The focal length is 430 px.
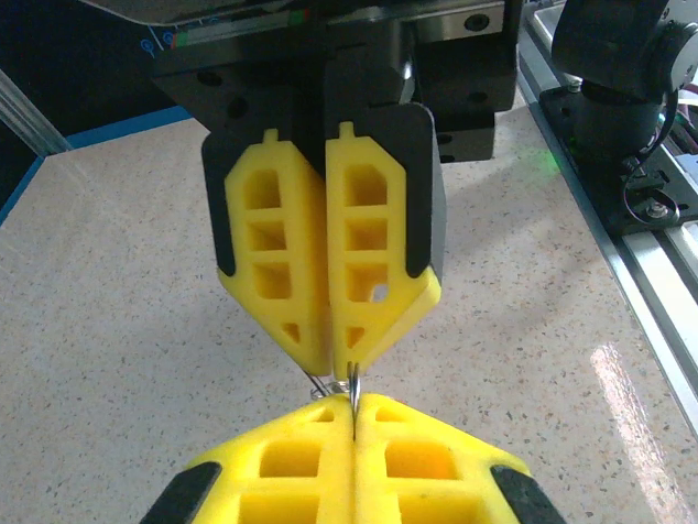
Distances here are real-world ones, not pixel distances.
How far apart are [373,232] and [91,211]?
0.565 metres

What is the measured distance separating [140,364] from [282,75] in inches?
13.70

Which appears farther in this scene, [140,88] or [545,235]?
[140,88]

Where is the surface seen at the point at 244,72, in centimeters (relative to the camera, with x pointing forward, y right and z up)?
(11.1, -2.7, 4.9)

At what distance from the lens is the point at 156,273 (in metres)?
0.448

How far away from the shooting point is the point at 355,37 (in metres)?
0.100

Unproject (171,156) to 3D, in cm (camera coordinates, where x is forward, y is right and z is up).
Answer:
(58.4, -24.4, 14.4)

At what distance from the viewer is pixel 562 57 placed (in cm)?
32.0

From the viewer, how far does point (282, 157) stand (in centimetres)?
10.7

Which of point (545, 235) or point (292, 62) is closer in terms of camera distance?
point (292, 62)

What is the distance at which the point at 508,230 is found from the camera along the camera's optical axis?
14.42 inches

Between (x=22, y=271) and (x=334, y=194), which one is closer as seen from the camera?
(x=334, y=194)

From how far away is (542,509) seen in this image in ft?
0.176

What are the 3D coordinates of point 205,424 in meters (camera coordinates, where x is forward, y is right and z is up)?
(0.330, -0.111, -0.126)

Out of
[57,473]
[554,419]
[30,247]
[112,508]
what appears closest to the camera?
[554,419]

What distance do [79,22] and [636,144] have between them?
0.705 metres

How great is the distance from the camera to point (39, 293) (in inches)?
18.88

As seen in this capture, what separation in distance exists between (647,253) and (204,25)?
341mm

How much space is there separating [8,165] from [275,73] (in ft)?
2.510

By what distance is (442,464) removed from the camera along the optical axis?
71 millimetres

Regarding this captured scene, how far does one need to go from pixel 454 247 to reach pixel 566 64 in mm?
163

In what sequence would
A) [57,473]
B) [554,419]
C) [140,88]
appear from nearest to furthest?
1. [554,419]
2. [57,473]
3. [140,88]

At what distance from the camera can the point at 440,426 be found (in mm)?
75
